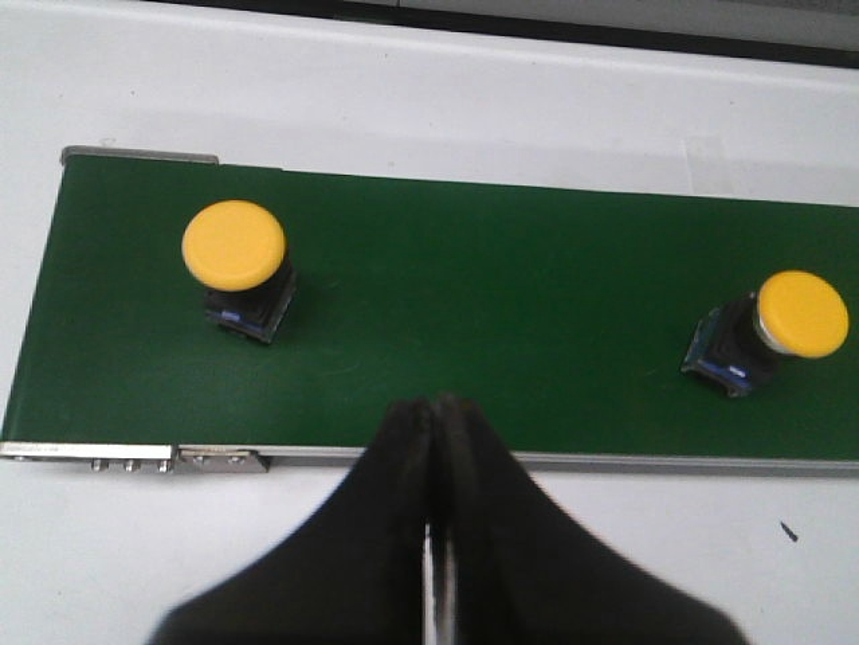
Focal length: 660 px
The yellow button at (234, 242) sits 26.1 centimeters from the camera.
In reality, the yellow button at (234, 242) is 3.8 centimeters wide.
